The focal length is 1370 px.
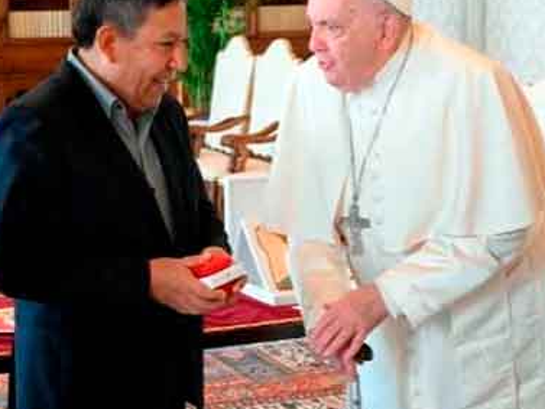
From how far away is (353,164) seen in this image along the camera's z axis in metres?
2.76

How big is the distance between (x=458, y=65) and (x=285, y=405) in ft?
8.74

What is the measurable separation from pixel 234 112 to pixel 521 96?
577cm

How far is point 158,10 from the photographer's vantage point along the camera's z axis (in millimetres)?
2500

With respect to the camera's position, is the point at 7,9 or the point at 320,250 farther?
the point at 7,9

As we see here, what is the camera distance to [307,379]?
5.39m

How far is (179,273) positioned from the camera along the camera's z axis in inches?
99.0

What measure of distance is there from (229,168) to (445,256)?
5.13 meters

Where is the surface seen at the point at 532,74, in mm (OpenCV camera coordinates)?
(1865, -932, 9789)

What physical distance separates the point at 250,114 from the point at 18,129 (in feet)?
18.7

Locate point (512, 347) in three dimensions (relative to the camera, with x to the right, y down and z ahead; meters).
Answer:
(0.48, 0.29, 2.74)

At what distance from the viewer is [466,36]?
34.5 feet

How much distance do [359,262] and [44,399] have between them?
0.71 meters

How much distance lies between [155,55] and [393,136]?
0.50 m

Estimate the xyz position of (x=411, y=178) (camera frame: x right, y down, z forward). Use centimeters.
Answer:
(27, -5, 268)

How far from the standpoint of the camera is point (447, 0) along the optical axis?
10695 mm

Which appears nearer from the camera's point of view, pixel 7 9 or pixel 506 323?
pixel 506 323

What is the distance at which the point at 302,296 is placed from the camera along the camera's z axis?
2.76m

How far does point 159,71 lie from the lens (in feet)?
8.37

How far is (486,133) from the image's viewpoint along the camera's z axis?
2634 millimetres
